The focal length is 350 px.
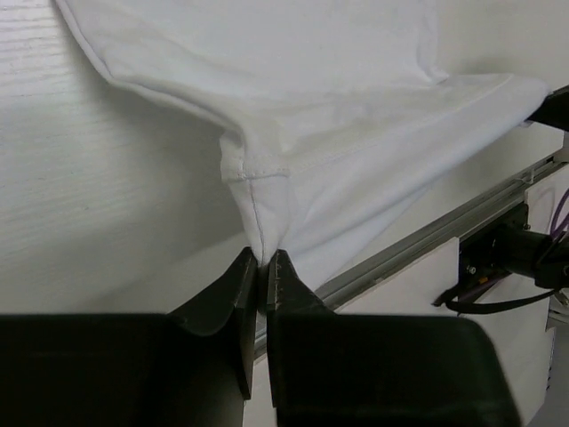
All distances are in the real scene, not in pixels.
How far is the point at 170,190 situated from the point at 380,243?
22.5 cm

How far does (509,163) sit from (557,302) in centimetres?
42.0

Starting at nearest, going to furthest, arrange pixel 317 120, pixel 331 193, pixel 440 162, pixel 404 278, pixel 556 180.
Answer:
pixel 331 193, pixel 440 162, pixel 317 120, pixel 404 278, pixel 556 180

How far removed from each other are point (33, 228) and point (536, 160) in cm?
64.5

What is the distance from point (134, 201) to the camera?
215 millimetres

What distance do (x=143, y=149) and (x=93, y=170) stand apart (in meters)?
0.03

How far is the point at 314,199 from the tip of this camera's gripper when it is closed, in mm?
48

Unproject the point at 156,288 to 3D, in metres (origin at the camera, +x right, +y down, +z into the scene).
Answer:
(-0.081, 0.048, 0.234)

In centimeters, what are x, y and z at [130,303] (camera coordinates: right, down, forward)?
(-9.6, 5.6, 22.6)

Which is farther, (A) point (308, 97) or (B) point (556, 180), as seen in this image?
(B) point (556, 180)

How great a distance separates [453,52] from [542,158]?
0.31 meters

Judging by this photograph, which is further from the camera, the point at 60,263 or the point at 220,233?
the point at 220,233

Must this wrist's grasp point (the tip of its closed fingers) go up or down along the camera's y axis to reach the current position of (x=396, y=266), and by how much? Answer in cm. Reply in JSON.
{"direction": "down", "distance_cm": 3.8}

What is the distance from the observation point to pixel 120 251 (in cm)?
21.6

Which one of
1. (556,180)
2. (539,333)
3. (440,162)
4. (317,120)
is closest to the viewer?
(440,162)

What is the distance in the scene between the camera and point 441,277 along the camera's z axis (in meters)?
0.43

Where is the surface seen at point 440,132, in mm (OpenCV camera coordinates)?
(108, -56, 230)

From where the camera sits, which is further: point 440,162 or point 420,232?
point 420,232

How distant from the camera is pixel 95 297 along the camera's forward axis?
213 millimetres

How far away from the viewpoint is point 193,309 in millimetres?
83

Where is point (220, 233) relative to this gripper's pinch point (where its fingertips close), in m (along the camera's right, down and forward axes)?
(-0.036, -0.005, 0.104)

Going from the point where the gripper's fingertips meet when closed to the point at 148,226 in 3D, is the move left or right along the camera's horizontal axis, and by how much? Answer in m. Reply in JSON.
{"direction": "left", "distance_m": 0.077}

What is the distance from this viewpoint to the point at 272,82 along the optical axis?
0.814 feet

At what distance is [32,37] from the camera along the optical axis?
17.1 centimetres

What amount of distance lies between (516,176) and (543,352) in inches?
19.71

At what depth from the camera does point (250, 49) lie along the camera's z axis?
23.5 cm

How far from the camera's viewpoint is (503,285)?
0.55 metres
